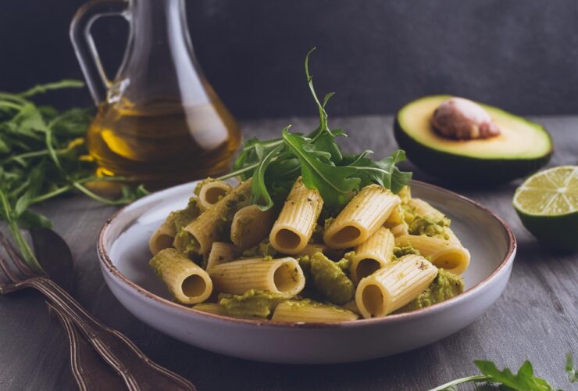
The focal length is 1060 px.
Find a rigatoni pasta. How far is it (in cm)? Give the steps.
Position in the image: (320, 245)
Endpoints: (151, 250), (468, 257)
Size in pixels = √((468 - 151)² + (257 - 250)²) = 317 px
Actual size ≈ 15.6 cm
Distance = focal length · actual size / size in pixels = 1060 · 15.6 / 317 = 52.2 cm
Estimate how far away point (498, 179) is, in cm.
75.5
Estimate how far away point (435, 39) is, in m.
0.990
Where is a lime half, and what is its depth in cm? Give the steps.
Position in the image: (551, 206)
Endpoints: (546, 170), (556, 249)
Size in pixels = √((556 - 546)² + (249 - 170)²) = 80 px
Actual size ≈ 4.7 cm
Distance = focal length · actual size / size in pixels = 1060 · 4.7 / 80 = 62.3 cm
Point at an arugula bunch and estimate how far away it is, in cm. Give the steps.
Position in the image: (313, 163)
Endpoints: (237, 160), (410, 173)
Size in pixels = √((410 - 237)² + (173 - 160)²) = 173 px
Actual size ≈ 9.1 cm
Distance = focal length · actual size / size in pixels = 1060 · 9.1 / 173 = 55.8 cm
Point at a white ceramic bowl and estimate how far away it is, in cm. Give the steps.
Position in the image: (304, 338)
Endpoints: (110, 288), (501, 291)
Size in pixels = √((501 - 110)² + (291 - 288)²) = 391 px
Actual size ≈ 17.7 cm
Distance = focal length · actual size / size in pixels = 1060 · 17.7 / 391 = 48.0 cm
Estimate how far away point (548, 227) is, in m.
0.619
